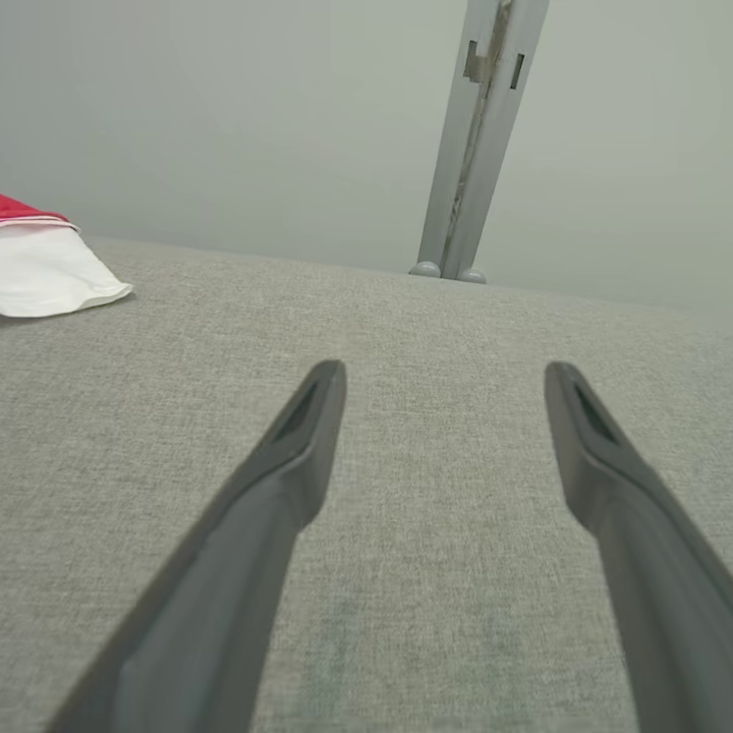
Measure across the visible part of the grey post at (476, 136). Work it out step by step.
True span ≈ 8.1 cm
Edge pixels: (442, 129), (508, 143)
Span in the image = √((508 - 442)² + (143 - 129)²) = 67 px
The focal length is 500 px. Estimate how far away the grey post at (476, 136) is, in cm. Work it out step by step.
Distance = focal length × true span / span in the image = 500 × 8.1 / 67 = 60.4 cm
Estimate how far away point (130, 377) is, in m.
0.21
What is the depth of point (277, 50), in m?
0.50
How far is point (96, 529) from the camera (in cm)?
15.5
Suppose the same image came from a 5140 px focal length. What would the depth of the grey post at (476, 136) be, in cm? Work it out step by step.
Distance = focal length × true span / span in the image = 5140 × 8.1 / 67 = 621.4 cm
